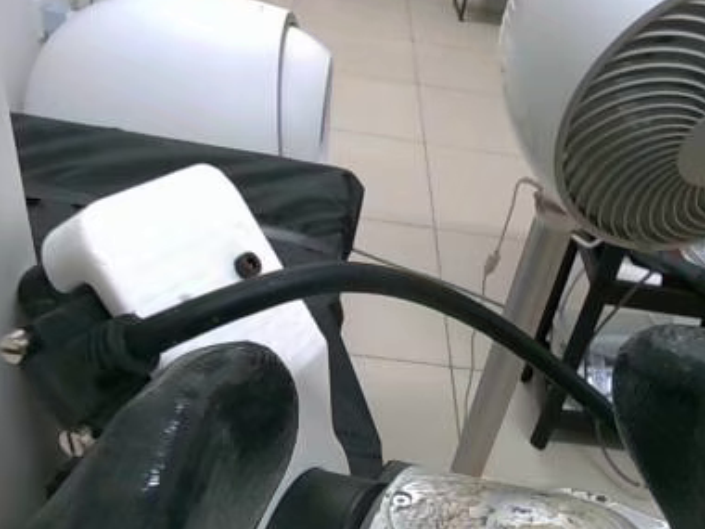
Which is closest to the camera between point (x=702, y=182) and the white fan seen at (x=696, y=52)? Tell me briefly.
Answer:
The white fan seen at (x=696, y=52), by the look of it.
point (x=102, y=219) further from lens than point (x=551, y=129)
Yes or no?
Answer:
No
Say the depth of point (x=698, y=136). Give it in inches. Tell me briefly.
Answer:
19.4 in.
